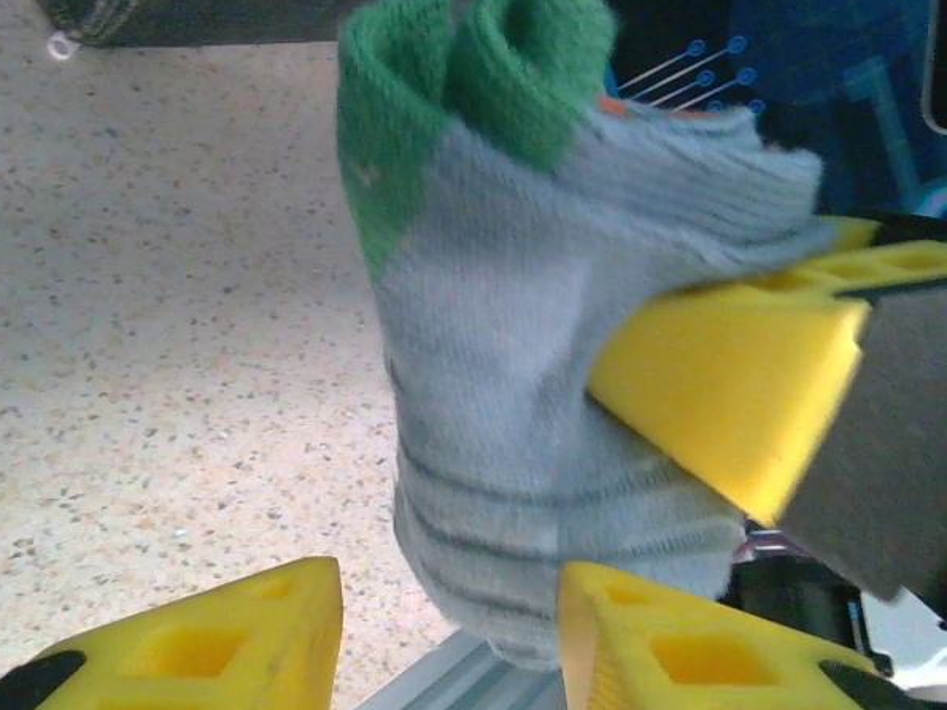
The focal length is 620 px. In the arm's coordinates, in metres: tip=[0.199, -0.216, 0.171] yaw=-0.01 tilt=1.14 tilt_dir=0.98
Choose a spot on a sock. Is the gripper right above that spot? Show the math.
Sock: pixel (523, 216)
Spot straight below the gripper: (54, 601)
Error right in the image ≈ -0.024 m (as if seen from straight overhead; perspective puts the point's pixel right of the landing spot)
Error up in the image ≈ 0.040 m
Image right, in the arm's axes = (cos(yaw), sin(yaw)) = (cos(-0.01), sin(-0.01)) = (1.000, -0.010)
Image up, in the arm's axes = (-sin(yaw), cos(yaw)) = (0.010, 1.000)
Move = error right * image right + error up * image up = -0.024 * (1.000, -0.010) + 0.040 * (0.010, 1.000) = (-0.024, 0.040) m
New position = tip + move = (0.199, -0.216) + (-0.024, 0.040) = (0.175, -0.176) m
Length of the move = sqrt((-0.024)^2 + 0.040^2) = 0.047 m
Lined up (within 0.02 m)? 0.047 >= 0.02, so no
